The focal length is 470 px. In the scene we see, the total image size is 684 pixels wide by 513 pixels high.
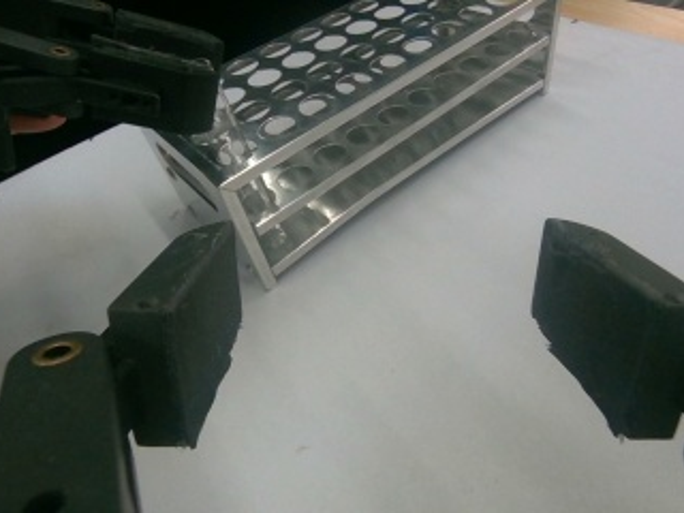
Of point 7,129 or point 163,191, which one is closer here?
point 7,129

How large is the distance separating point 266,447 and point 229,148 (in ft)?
0.42

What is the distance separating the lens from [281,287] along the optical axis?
0.808 feet

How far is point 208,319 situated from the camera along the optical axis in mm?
85

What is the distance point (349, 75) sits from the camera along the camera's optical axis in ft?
0.78

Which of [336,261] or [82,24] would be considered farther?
[336,261]

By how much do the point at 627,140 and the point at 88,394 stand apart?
1.026ft

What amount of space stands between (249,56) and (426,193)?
132mm

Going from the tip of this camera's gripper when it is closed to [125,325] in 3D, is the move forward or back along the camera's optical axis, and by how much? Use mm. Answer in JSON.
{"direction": "back", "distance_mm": 41}

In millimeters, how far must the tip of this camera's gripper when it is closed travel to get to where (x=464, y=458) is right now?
100

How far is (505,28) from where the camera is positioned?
29.6 cm

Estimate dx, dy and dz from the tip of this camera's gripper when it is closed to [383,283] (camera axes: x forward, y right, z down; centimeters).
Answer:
(12.5, 1.0, 0.7)

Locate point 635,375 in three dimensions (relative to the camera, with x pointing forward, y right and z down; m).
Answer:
(0.070, 0.045, 0.018)

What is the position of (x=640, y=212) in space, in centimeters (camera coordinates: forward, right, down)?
(23.8, 15.7, -2.3)

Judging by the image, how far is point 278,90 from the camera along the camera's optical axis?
238mm

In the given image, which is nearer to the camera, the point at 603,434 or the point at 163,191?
the point at 603,434

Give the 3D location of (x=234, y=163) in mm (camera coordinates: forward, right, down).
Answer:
(203, -47, -40)

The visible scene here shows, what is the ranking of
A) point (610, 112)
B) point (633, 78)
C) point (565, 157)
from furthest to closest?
point (633, 78) > point (610, 112) > point (565, 157)

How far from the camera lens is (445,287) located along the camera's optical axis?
228 millimetres

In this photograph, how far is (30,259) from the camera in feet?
0.97

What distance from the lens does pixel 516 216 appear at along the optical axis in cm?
25.2

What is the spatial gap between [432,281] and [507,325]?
0.140 ft

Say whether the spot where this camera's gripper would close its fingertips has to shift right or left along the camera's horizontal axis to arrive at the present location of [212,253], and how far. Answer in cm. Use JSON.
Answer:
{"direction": "left", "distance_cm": 3.6}

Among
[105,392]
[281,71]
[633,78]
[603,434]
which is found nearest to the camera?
[105,392]

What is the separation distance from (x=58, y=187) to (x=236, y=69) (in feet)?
0.59

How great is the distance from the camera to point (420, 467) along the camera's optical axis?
175 millimetres

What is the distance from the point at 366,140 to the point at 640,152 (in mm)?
164
